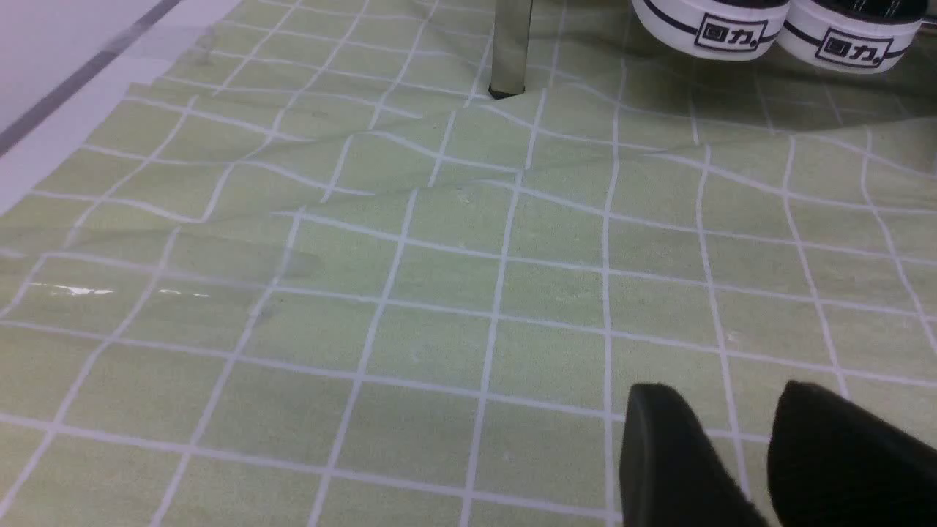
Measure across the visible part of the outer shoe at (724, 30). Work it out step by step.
True span ≈ 6.1 cm
Endpoints: (648, 30), (779, 30)
Apparent span = 779 - 648 = 131 px
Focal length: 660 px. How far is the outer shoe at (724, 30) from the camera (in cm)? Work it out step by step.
Distance from the camera = focal length * true span / apparent span = 660 * 6.1 / 131 = 30.7 cm
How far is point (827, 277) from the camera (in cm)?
31.6
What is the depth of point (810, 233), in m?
0.338
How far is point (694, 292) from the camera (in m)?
0.302
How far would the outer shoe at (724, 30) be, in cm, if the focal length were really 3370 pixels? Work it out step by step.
Distance from the camera = focal length * true span / apparent span = 3370 * 6.1 / 131 = 156.9 cm
